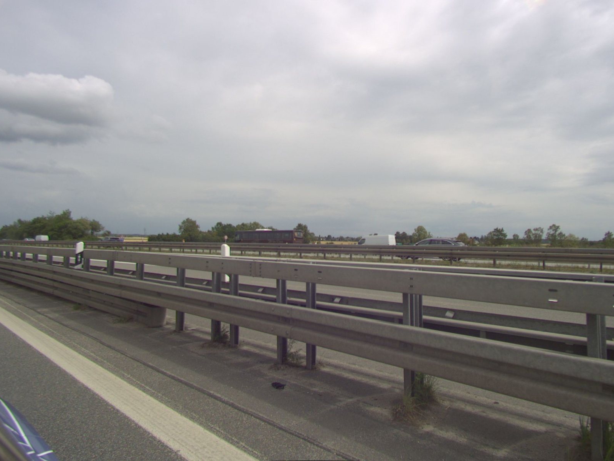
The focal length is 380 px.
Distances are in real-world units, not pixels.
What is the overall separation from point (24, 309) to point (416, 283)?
9.96m

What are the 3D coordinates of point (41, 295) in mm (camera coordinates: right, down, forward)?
(-6829, 1620, 10072)

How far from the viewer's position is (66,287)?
336 inches

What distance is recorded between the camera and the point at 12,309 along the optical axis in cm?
817

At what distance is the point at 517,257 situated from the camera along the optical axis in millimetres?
16506

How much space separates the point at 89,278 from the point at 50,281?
415 cm

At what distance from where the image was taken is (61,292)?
8.91m

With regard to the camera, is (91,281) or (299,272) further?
(299,272)

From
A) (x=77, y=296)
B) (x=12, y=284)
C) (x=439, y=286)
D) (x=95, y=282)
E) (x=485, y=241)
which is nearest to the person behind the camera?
(x=95, y=282)

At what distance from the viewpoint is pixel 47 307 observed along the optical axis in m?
8.25

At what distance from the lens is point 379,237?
46.4 m

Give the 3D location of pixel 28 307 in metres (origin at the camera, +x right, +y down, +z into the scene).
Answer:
(-5.93, 1.60, 8.38)

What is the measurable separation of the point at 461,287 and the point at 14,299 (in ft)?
38.1

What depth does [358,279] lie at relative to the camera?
1305 centimetres

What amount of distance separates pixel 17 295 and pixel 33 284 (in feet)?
1.43

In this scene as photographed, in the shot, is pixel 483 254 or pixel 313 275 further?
pixel 483 254

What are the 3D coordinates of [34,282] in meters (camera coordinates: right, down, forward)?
(-7.19, 1.34, 10.34)

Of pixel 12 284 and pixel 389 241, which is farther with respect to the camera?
pixel 389 241

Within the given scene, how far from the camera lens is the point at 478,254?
17.6 meters

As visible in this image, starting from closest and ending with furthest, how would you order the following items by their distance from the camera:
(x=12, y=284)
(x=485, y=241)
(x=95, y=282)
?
1. (x=95, y=282)
2. (x=12, y=284)
3. (x=485, y=241)

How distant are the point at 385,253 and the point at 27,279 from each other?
15.6 metres

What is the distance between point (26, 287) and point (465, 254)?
1696 cm

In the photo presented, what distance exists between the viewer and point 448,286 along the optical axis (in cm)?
1105
